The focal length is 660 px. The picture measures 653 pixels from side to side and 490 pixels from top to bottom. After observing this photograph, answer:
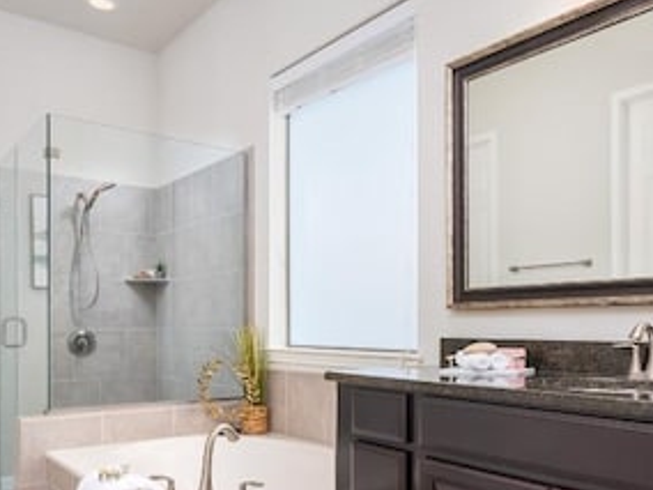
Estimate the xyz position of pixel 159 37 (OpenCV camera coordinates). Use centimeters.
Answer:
(-105, -132, 462)

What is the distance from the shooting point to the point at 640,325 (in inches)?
66.6

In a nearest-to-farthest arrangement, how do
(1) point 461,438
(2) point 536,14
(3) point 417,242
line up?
(1) point 461,438
(2) point 536,14
(3) point 417,242

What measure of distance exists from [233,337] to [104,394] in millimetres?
708

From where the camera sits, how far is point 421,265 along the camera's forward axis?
2.53 meters

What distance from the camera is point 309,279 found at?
3349 mm

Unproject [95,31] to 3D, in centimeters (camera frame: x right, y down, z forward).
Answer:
(-144, -133, 456)

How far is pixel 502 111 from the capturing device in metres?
2.23

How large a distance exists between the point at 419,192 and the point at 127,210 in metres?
1.92

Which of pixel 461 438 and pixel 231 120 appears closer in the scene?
pixel 461 438

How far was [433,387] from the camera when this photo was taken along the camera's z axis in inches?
65.7

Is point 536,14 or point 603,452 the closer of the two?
point 603,452

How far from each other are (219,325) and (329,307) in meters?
0.79

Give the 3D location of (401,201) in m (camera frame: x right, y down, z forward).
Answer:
(0.33, -0.18, 2.81)

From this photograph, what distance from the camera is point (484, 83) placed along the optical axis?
2.31 m

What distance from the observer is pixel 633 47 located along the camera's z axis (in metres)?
1.85

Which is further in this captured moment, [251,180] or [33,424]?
[251,180]

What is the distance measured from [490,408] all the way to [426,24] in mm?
1623

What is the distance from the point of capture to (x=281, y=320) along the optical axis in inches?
136

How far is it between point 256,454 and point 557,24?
2.16 m

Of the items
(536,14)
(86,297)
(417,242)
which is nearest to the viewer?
(536,14)

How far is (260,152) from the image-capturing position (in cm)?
359

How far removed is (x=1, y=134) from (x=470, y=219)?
3.16 m
